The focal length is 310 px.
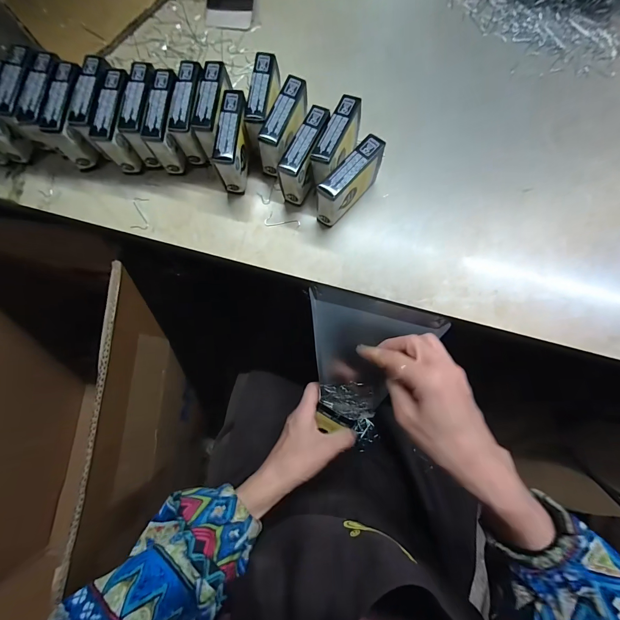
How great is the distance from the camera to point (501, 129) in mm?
352

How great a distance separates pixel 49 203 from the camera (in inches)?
13.07

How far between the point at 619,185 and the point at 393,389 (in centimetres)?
34.0

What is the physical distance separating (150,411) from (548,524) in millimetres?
462

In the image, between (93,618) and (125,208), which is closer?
(93,618)

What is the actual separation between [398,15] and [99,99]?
35.5 cm

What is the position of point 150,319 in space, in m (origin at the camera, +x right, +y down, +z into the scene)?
(-0.222, 0.014, 0.436)

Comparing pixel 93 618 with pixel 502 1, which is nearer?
pixel 93 618

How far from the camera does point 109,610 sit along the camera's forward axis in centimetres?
25.0

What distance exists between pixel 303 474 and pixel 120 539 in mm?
281

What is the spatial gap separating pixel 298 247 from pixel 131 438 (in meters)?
0.327

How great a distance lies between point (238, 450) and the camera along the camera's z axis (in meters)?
0.444

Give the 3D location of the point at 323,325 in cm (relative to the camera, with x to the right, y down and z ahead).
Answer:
(1.6, 1.8, 35.5)

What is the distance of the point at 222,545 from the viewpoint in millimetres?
280

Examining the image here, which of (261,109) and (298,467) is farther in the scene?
(298,467)

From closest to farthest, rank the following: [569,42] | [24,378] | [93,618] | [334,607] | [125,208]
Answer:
[334,607], [93,618], [125,208], [569,42], [24,378]

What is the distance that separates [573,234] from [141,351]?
527 millimetres

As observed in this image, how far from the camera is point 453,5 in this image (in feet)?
1.245

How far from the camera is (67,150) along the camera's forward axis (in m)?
0.309

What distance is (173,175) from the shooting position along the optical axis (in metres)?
0.336

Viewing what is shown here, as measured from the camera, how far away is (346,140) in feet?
0.990

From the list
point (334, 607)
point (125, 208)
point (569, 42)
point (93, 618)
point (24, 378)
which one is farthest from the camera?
point (24, 378)

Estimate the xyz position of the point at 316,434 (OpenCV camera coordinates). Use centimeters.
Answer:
(0.7, 14.0, 35.3)
